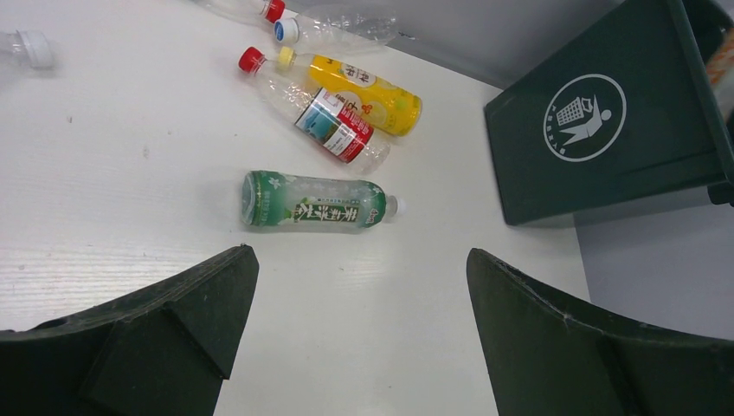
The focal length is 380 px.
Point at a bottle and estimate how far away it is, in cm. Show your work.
Position in the image: (304, 103)
Opposite edges: (243, 54), (381, 163)
Size in the image = √((381 - 243)² + (163 - 54)²) = 176 px
Actual size ≈ 22.5 cm
Distance = focal length · actual size / size in the image = 380 · 22.5 / 176 = 48.6 cm
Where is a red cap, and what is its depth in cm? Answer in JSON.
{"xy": [273, 16], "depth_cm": 51.3}
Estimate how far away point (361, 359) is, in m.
0.489
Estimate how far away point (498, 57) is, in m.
0.777
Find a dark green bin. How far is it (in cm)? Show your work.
Position in the image: (608, 127)
Opposite edges: (487, 128), (709, 86)
Size in the image = √((709 - 487)² + (128 - 86)²) = 226 px
Actual size ≈ 35.0 cm
Distance = focal length · actual size / size in the image = 380 · 35.0 / 226 = 58.8 cm
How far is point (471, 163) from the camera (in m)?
0.706
